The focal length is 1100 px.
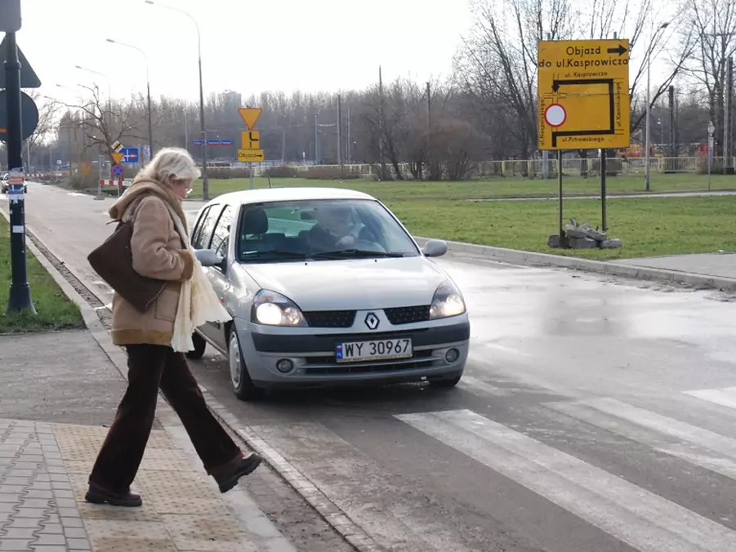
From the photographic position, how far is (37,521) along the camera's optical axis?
480 cm

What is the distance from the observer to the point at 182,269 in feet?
17.3

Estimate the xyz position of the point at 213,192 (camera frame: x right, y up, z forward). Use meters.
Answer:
(-8.80, 4.77, 62.73)

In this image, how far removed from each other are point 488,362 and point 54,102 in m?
71.6

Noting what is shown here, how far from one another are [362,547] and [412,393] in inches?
140

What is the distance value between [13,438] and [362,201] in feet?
13.8

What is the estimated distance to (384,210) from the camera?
9.76 meters

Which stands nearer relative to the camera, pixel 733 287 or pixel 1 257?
pixel 733 287

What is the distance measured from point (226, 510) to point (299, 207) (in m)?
4.41

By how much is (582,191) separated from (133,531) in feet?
160

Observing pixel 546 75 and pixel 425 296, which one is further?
pixel 546 75

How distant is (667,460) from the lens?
6.33m

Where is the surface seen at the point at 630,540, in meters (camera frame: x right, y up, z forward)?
(1.19, -1.20, 4.99)

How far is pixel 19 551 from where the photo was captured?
4345 mm

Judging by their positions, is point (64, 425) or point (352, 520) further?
point (64, 425)

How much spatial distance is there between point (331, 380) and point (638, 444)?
7.41 feet

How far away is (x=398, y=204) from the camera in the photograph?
140 ft

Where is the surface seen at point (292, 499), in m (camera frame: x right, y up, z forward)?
(-0.40, -1.18, 5.84)

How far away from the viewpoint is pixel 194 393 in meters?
5.51

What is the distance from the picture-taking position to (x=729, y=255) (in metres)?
18.1

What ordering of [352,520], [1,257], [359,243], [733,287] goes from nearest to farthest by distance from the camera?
[352,520] → [359,243] → [733,287] → [1,257]

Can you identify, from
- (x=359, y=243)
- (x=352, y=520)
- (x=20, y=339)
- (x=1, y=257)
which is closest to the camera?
(x=352, y=520)

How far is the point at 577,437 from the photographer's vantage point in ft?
22.7
